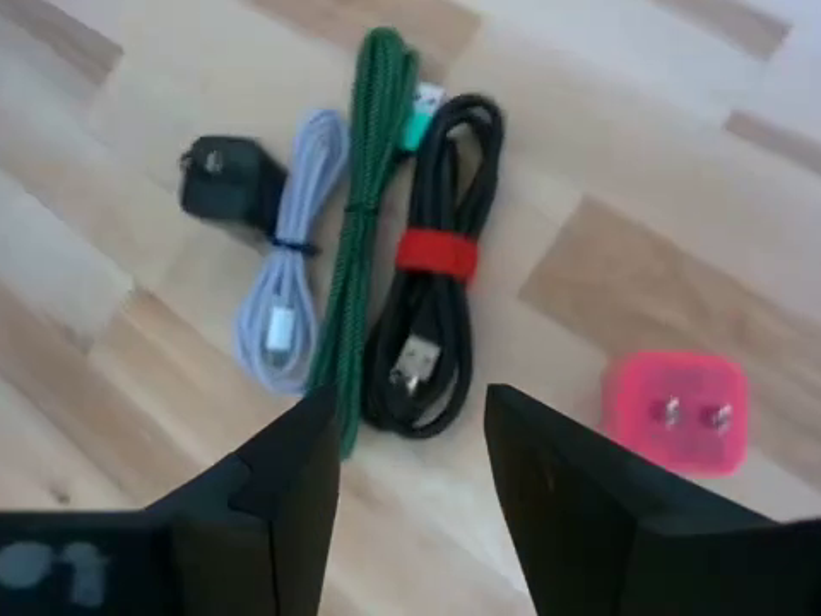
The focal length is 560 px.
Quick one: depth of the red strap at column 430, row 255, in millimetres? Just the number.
193

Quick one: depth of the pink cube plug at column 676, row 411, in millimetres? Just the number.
154

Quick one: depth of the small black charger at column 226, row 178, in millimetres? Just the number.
206

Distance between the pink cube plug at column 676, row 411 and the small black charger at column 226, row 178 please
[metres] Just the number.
0.167

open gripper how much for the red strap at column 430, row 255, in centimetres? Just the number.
1.5

